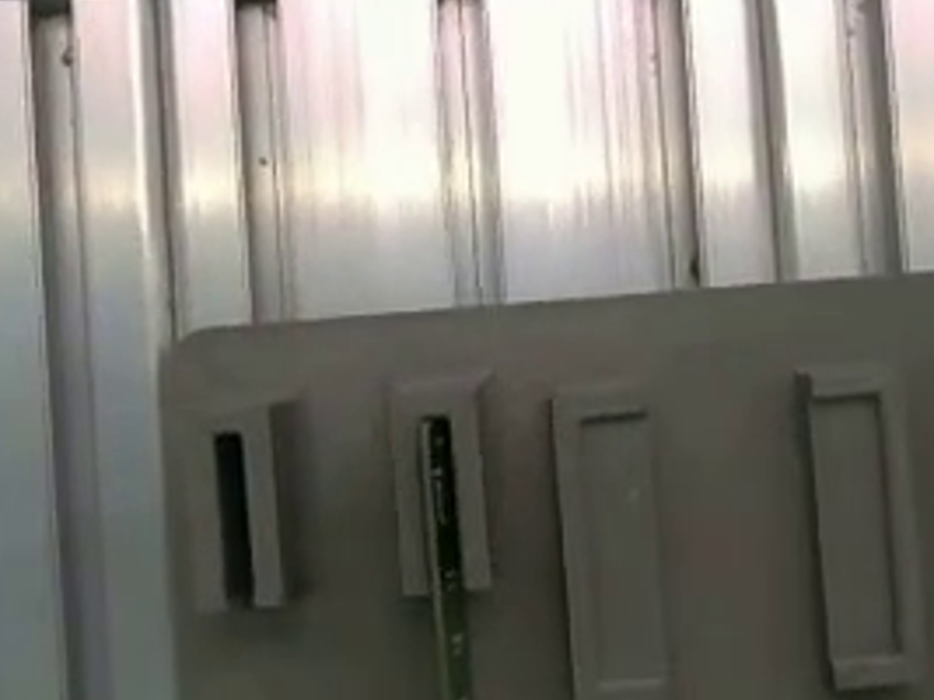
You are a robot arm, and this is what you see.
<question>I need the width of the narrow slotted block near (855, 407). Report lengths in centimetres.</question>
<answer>I'd say 1.8 cm.</answer>
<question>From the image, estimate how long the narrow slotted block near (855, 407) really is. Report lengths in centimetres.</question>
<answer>5.8 cm, roughly.</answer>
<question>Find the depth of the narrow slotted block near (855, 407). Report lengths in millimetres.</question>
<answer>It's about 257 mm away.</answer>
